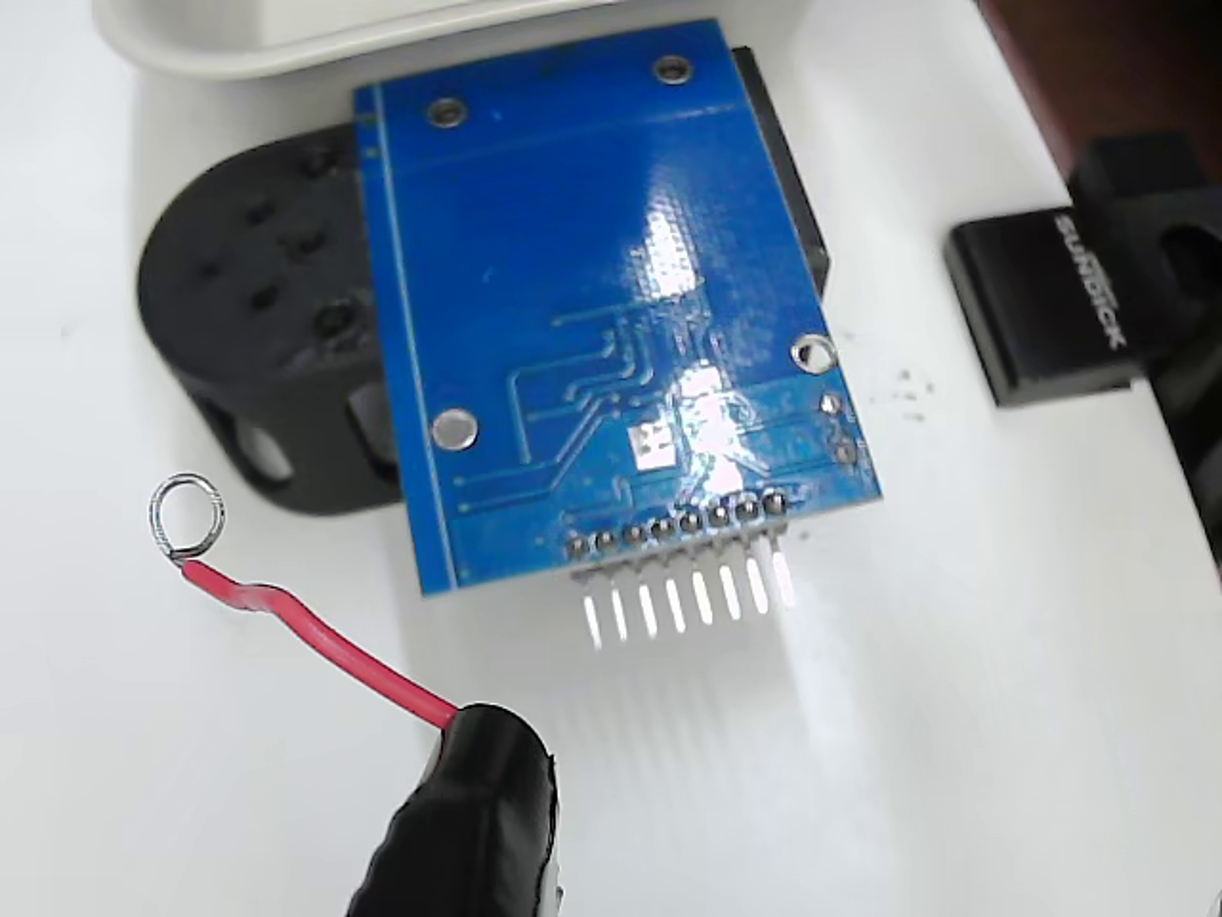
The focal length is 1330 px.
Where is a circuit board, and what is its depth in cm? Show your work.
Pixel: (617, 383)
Opposite edges: (383, 344), (806, 259)
Span in pixels = √((806 − 383)² + (344 − 259)²) = 431 px
True span ≈ 8.6 cm
Distance = focal length × true span ÷ span in pixels = 1330 × 8.6 ÷ 431 = 26.5 cm
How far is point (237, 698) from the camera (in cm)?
29.8
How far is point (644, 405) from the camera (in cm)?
24.9
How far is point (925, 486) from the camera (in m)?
0.325
